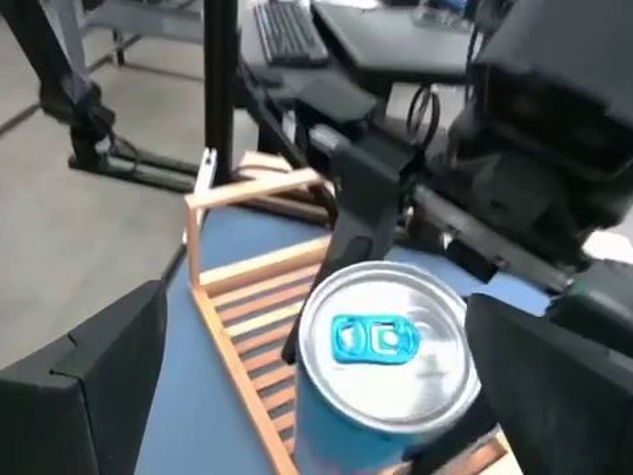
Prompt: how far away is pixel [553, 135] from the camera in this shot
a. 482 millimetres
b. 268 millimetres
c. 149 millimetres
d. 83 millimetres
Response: c.

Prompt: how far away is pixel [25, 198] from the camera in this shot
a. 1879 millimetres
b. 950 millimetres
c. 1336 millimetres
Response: a.

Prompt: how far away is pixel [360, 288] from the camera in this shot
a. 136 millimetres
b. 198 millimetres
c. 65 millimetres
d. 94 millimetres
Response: a.

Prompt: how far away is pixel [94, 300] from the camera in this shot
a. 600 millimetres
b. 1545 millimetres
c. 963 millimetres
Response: b.

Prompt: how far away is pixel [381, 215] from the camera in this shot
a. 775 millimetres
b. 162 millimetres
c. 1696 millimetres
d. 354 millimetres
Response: b.

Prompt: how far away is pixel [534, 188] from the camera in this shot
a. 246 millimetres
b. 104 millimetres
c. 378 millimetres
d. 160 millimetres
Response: d.

